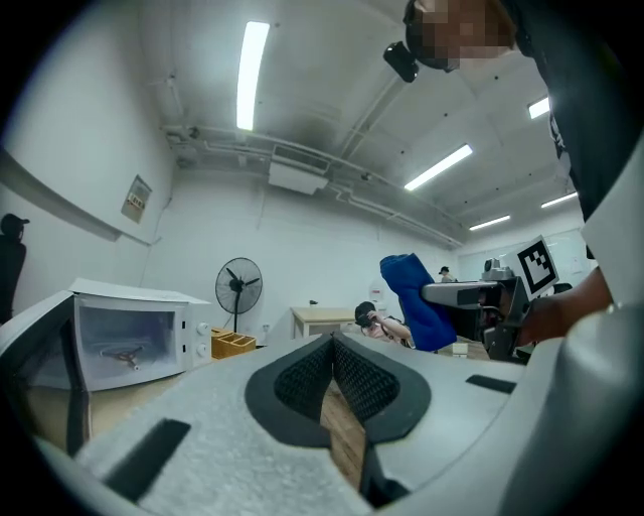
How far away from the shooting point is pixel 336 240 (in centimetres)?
303.3

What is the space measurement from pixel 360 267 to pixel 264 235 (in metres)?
1.993

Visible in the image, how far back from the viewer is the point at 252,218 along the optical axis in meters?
2.466

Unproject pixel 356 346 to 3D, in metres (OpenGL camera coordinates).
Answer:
(0.019, -0.055, -0.087)

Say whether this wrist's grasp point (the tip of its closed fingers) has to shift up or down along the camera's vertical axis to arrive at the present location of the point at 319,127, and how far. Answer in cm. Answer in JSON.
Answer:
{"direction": "up", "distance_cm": 207.2}

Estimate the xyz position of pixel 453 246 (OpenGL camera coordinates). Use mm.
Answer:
(4906, 470, -4920)

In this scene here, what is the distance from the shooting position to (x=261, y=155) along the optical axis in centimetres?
212.7

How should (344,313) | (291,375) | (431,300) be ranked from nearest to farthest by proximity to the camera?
(291,375) → (431,300) → (344,313)

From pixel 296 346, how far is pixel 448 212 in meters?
5.660

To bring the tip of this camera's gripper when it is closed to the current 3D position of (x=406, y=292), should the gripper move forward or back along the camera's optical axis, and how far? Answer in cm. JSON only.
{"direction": "forward", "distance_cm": 9.1}

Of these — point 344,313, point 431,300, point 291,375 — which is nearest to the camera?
point 291,375

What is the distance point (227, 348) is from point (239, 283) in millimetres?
1625

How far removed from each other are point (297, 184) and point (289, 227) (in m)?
0.788

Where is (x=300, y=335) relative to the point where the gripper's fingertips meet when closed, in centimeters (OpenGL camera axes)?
(-45.5, -123.8, -227.7)

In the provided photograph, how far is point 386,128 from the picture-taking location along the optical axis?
6.229ft

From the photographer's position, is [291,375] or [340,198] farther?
[340,198]

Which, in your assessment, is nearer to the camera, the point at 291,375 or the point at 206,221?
the point at 291,375

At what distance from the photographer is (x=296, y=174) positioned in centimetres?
231.2

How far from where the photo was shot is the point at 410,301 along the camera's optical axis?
19.8 cm

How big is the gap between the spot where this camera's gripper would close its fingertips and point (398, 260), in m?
0.149

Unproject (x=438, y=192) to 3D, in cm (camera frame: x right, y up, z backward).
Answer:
(285.6, 168.4, -322.8)

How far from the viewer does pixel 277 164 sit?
208.3 centimetres

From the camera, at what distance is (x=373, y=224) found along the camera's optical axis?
137.98 inches

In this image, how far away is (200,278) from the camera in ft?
6.461

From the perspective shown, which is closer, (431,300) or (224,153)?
(431,300)

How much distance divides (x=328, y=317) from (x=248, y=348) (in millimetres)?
1305

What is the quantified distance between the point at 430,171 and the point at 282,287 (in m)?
3.041
